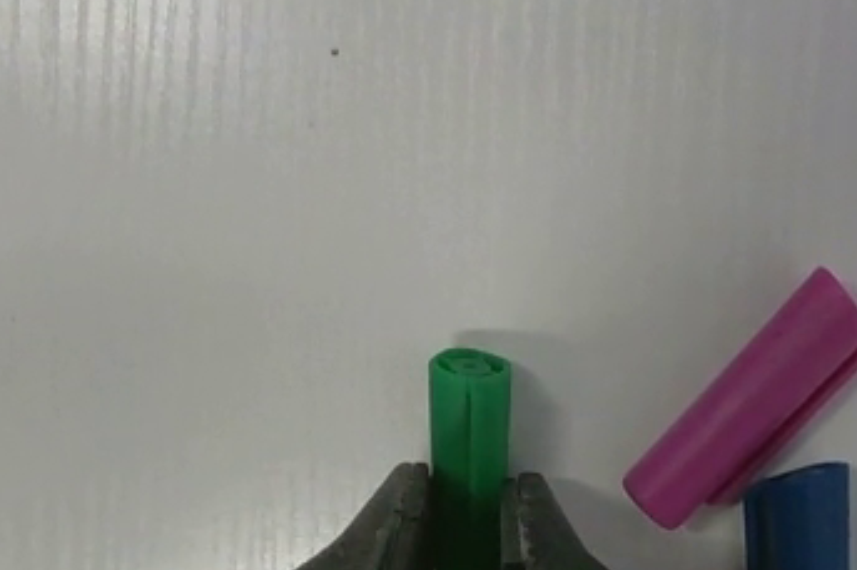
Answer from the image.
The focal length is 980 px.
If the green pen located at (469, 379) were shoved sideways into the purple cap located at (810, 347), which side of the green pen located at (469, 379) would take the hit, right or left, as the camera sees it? right
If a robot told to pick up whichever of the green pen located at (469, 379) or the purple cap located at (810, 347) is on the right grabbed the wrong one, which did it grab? the green pen
